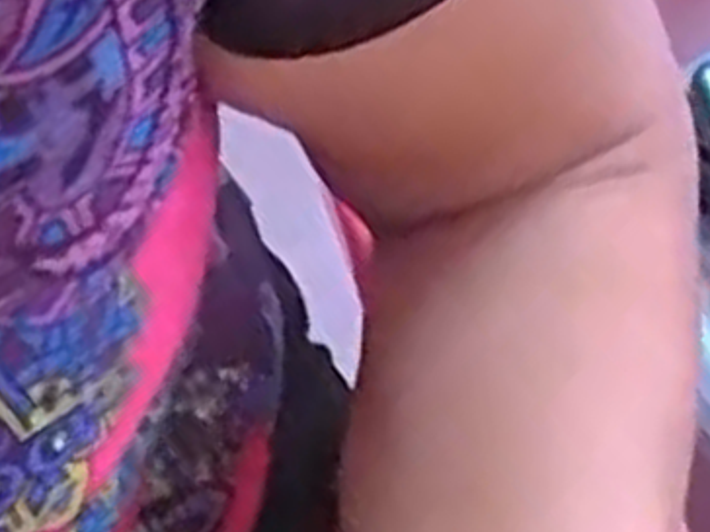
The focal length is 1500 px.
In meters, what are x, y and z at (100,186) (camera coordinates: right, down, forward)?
(-0.038, -0.012, 0.226)

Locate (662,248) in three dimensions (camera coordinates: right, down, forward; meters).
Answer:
(0.064, -0.004, 0.308)

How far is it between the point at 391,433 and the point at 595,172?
6.7cm

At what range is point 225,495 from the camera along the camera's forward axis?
38.8cm

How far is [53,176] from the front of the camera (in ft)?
0.719

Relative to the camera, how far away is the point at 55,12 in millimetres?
208

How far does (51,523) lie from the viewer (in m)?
0.245

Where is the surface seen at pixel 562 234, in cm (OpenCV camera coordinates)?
(4.2, -0.6, 29.9)

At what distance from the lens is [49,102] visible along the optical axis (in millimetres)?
213

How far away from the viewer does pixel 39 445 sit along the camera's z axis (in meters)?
0.235

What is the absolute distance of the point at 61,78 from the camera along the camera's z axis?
0.213 metres

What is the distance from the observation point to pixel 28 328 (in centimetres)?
22.6

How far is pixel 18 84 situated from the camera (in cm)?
21.0

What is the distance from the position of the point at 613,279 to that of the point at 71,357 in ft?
0.384
